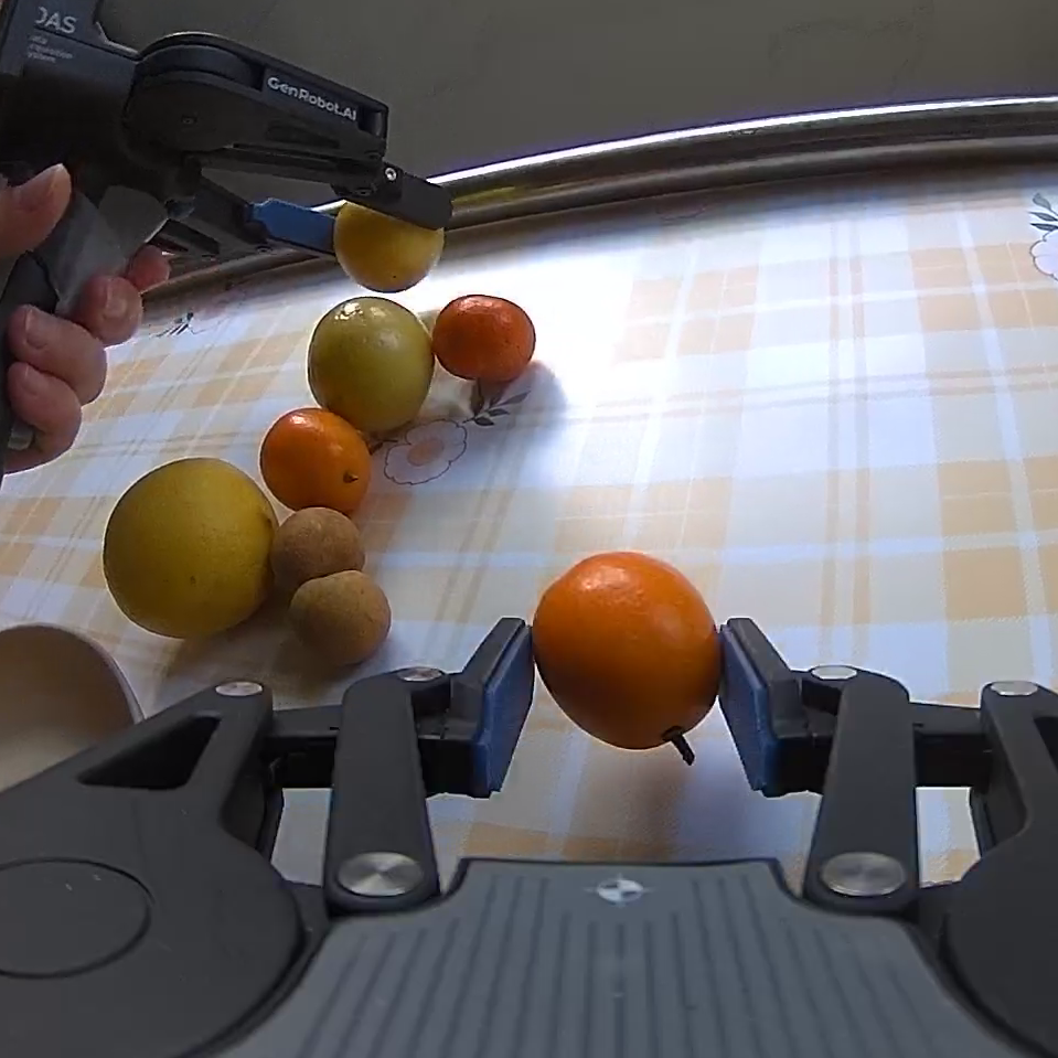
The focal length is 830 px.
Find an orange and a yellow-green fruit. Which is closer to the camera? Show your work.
Orange: pixel (622, 630), depth ≈ 12.8 cm
Yellow-green fruit: pixel (371, 361), depth ≈ 26.3 cm
Comparison: 12.8 < 26.3
Answer: orange
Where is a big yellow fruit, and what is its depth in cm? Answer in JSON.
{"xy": [186, 541], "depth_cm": 21.1}
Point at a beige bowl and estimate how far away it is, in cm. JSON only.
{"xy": [33, 695], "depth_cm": 22.8}
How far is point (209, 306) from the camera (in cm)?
43.0
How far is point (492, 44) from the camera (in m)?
1.304
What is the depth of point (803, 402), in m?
0.242
